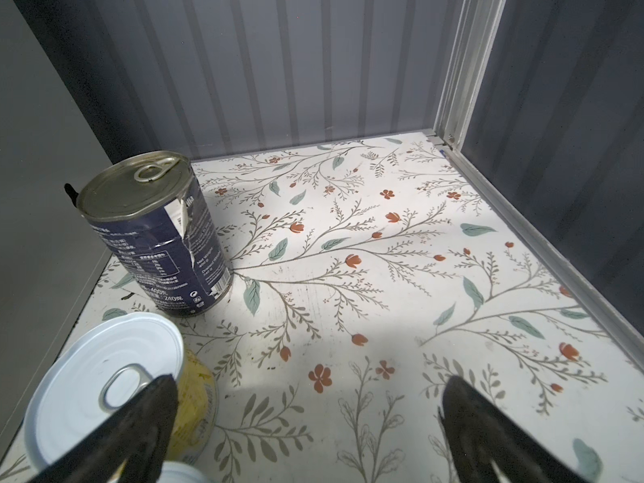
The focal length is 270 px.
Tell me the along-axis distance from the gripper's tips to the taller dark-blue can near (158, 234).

9.7 cm.

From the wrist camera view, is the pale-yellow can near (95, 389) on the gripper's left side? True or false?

True.

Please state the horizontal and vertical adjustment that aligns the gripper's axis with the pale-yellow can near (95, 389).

Left by 10.9 cm, down by 4.3 cm.

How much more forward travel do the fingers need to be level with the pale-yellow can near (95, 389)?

3.2 cm.

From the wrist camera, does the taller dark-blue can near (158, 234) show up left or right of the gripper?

Left.

